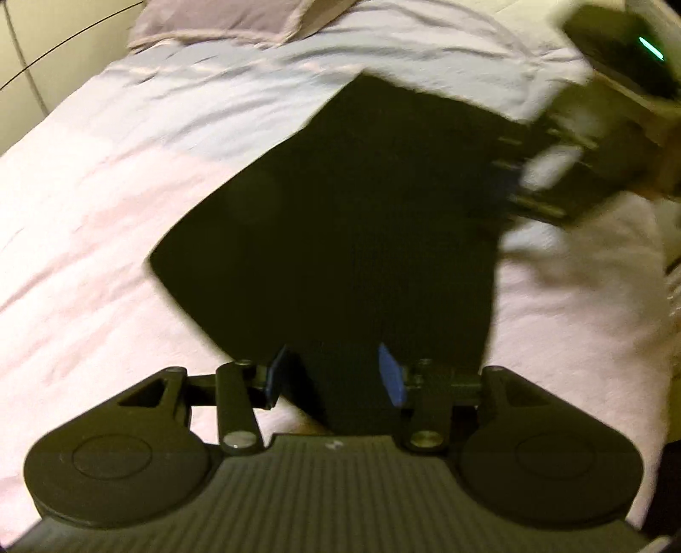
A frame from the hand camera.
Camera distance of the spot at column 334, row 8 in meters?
0.575 meters

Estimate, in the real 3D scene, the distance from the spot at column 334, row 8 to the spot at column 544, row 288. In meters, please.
0.791 meters

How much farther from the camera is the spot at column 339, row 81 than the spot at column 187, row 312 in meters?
0.161 meters

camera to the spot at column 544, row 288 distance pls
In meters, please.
0.219 meters

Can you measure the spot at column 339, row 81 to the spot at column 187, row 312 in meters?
0.365 meters

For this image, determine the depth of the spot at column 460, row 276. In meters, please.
0.222 meters

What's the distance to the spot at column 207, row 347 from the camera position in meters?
0.209 meters

